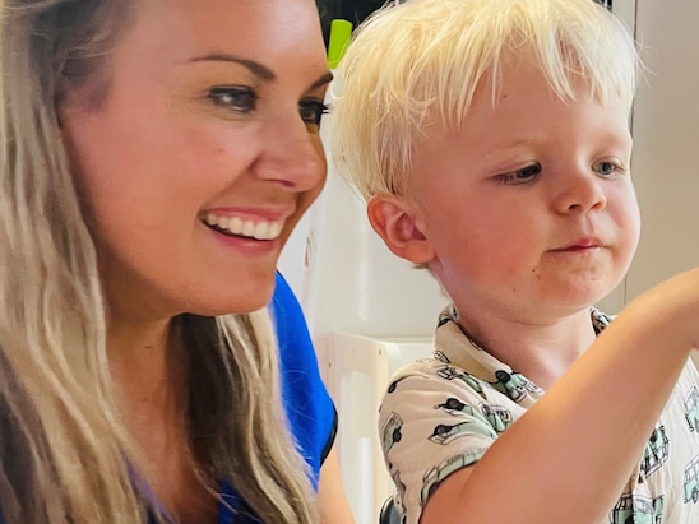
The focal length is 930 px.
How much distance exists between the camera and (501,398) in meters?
0.52

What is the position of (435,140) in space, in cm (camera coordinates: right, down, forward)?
(5, -7, 50)

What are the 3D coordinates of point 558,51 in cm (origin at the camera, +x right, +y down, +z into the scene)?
(11, -11, 49)

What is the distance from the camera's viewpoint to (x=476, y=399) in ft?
1.65

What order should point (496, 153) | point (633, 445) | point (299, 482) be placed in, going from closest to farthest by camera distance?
point (633, 445)
point (496, 153)
point (299, 482)

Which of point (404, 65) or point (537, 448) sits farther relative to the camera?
point (404, 65)

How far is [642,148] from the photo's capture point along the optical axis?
3.61 ft

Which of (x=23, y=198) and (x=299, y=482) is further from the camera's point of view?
(x=299, y=482)

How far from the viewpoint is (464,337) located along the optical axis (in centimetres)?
55

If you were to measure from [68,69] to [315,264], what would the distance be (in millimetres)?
465

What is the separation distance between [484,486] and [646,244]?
0.77 m

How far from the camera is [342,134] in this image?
57 cm

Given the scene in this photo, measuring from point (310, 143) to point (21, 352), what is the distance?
0.19m

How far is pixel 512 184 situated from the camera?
483 mm

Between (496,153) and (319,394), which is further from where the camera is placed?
(319,394)

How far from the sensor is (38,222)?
0.49m

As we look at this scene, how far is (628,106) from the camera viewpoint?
53 cm

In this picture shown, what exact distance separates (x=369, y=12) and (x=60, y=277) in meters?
0.57

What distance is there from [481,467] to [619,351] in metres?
0.08

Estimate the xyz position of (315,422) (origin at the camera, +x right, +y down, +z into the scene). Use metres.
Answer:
(-0.02, 0.11, 0.67)

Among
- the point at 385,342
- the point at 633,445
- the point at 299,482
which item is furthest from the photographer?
the point at 385,342

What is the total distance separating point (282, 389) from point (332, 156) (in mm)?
167

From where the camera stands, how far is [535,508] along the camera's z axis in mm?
391
